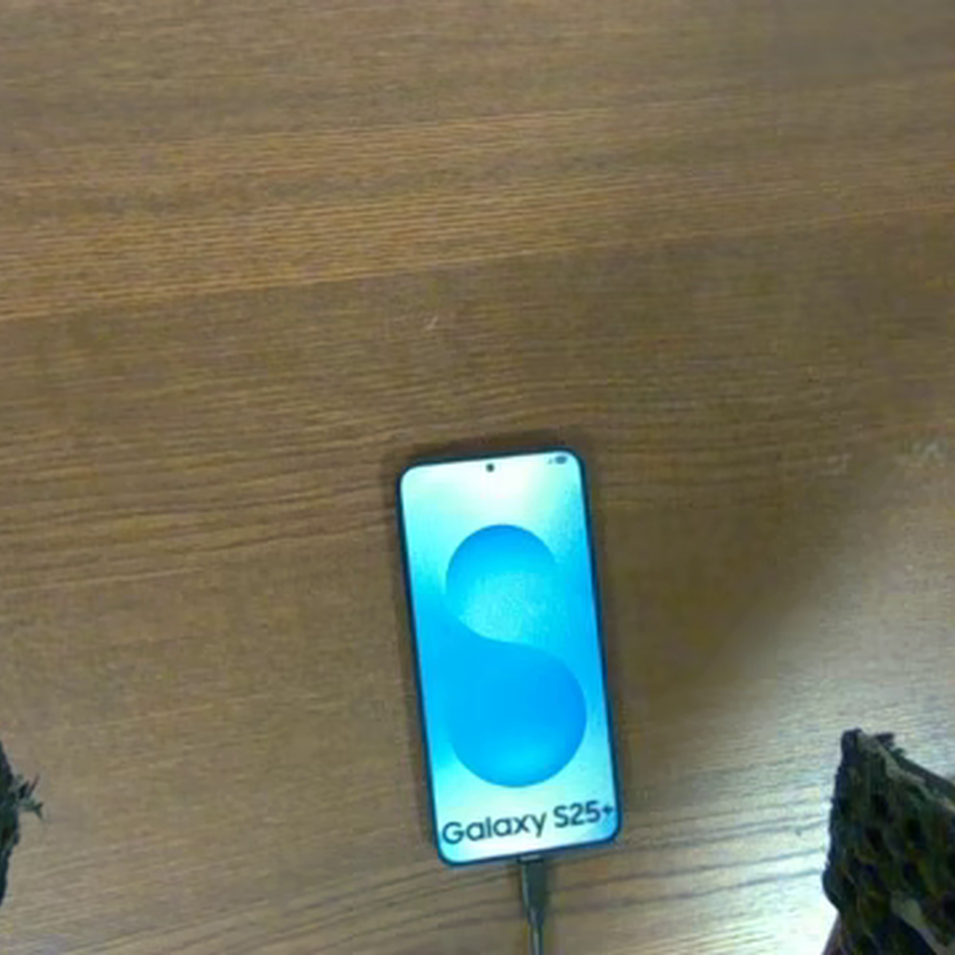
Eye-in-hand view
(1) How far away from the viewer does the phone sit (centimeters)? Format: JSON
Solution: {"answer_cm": 33.8}
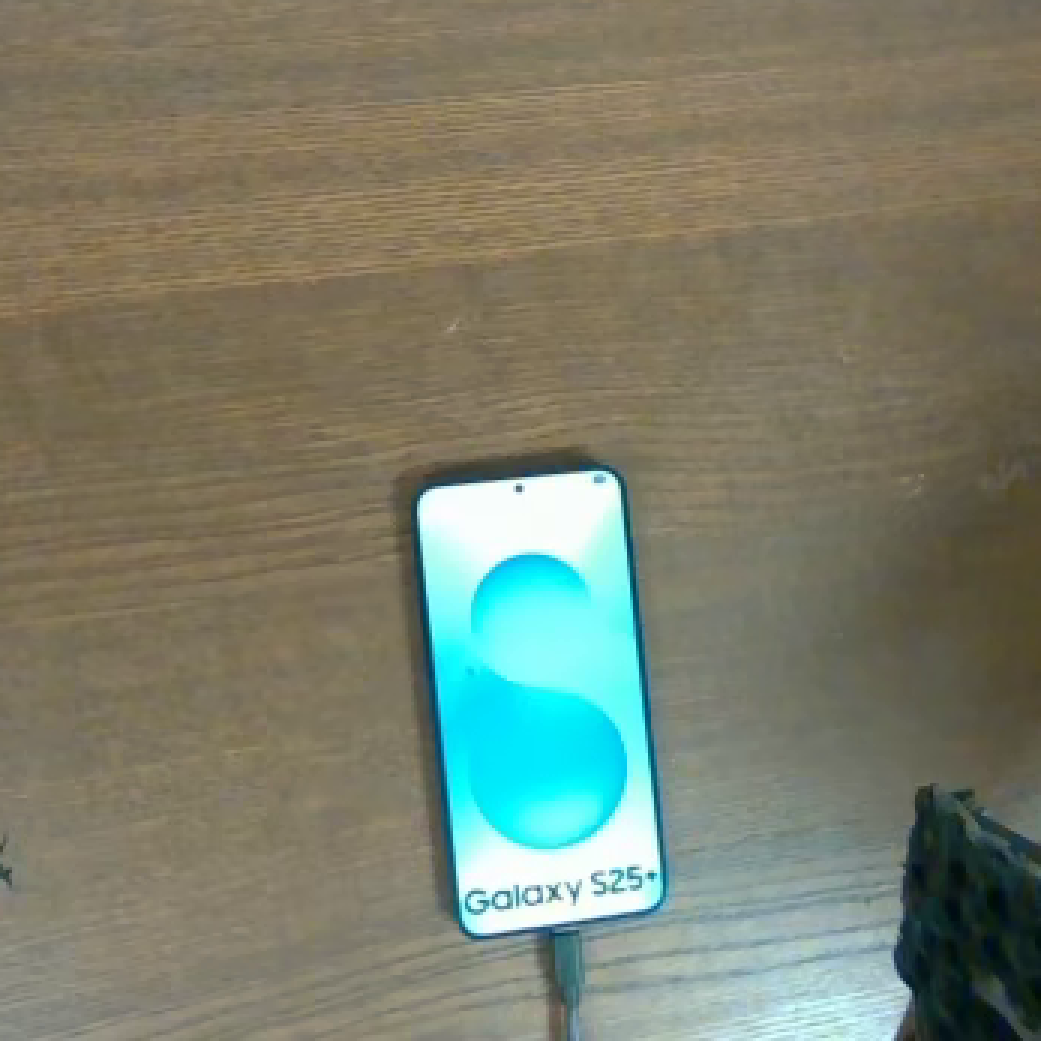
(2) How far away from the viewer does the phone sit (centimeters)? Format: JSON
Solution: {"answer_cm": 33.9}
